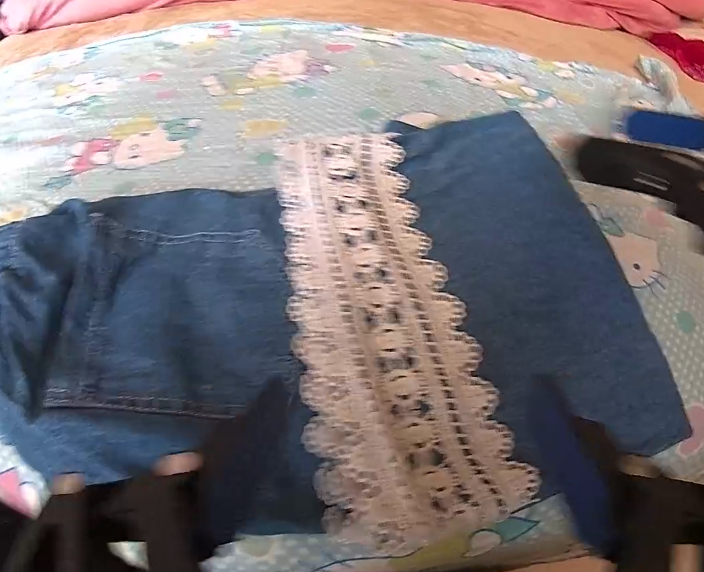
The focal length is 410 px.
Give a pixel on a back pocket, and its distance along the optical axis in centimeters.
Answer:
(138, 322), 16.7 centimeters

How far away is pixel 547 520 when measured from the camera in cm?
15.0

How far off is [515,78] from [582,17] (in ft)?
2.009

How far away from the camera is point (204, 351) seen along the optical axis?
0.167 m

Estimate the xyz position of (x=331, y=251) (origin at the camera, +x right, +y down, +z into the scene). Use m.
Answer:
(-0.009, -0.016, 0.189)

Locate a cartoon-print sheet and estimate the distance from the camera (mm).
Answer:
[272,80], 356 mm

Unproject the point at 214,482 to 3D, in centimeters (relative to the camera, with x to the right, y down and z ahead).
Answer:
(-2.9, 3.9, 7.3)

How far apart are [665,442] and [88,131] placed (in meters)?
0.477

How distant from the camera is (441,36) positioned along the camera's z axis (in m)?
0.469

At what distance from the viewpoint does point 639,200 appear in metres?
0.266

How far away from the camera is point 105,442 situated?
126 mm

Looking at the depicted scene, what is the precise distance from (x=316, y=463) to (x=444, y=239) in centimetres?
11.9

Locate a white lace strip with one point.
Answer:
(394, 336)

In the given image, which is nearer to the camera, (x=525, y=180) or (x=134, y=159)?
(x=525, y=180)

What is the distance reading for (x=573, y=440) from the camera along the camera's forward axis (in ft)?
0.258

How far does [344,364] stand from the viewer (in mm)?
163

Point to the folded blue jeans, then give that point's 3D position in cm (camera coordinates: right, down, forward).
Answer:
(508, 269), at (7.6, -0.8, 19.2)

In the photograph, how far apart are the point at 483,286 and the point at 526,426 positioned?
0.068 meters

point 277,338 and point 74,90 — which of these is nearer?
point 277,338

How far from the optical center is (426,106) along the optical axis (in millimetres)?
331

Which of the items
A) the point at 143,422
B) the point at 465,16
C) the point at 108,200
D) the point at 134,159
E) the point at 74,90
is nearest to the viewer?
the point at 143,422
